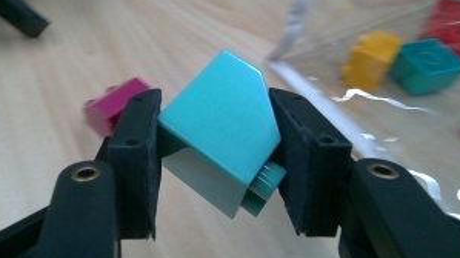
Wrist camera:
The distance separating the magenta block located at 102,109 and the teal block located at 217,134 is roughly 10.2 centimetres.
A grasp on the teal block located at 217,134 requires a jaw opening of about 3.5 centimetres.
Comparing the magenta block located at 102,109 and the teal block located at 217,134, the smaller distance from the camera belongs to the teal block.
